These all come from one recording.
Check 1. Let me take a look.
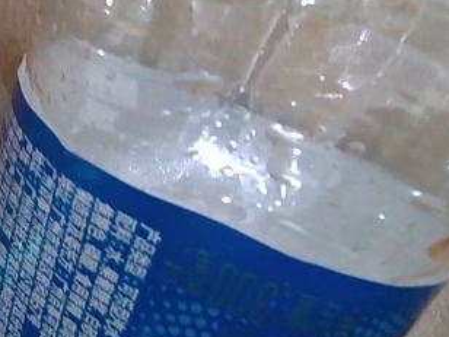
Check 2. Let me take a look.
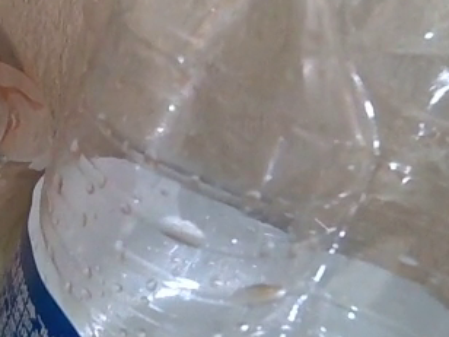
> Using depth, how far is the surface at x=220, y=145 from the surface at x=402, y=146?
about 2.5cm
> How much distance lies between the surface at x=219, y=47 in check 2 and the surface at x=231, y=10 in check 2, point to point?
about 0.5cm
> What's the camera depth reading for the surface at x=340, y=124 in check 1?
about 9.7cm
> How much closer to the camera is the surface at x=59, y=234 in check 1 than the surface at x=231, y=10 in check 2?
2.1cm
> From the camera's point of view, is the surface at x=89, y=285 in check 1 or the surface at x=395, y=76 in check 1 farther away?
the surface at x=395, y=76 in check 1
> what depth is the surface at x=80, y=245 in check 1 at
about 5.9cm
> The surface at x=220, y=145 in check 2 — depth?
about 8.1cm
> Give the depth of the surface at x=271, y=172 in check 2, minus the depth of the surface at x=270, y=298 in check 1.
2.6cm
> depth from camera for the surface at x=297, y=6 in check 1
about 9.2cm
